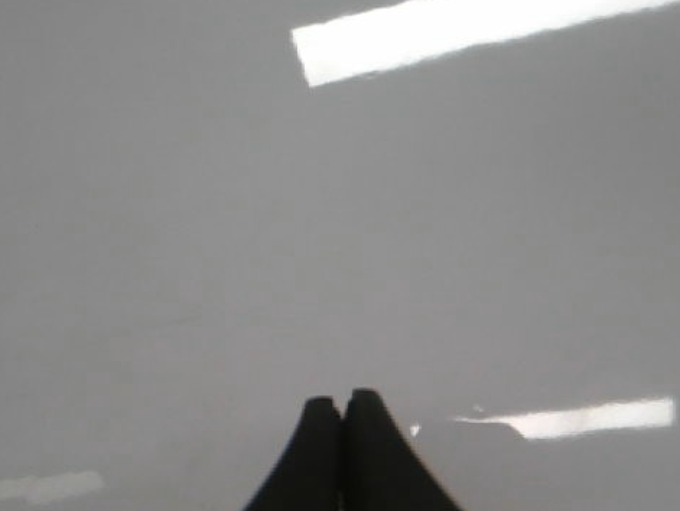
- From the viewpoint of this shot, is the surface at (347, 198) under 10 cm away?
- No
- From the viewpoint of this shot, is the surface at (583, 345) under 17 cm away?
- No
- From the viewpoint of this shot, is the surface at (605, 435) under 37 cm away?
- Yes
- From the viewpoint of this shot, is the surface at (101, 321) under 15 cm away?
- No
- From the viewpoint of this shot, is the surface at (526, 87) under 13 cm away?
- No
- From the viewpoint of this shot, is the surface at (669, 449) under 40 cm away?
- Yes
